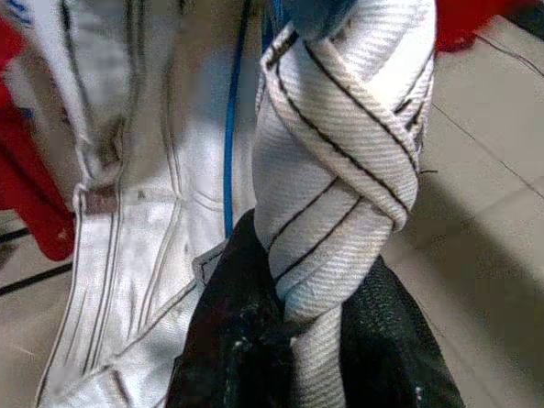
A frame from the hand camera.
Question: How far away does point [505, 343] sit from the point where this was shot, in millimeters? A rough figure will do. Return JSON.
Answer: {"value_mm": 799}

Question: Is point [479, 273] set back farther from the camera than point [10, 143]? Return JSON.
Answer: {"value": true}

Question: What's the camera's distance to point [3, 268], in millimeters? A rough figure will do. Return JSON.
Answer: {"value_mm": 852}

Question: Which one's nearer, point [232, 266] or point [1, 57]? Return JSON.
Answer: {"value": "point [232, 266]"}

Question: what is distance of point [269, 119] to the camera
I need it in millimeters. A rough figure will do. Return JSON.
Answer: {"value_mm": 60}

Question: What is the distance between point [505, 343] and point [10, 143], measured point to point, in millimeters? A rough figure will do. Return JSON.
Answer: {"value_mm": 988}

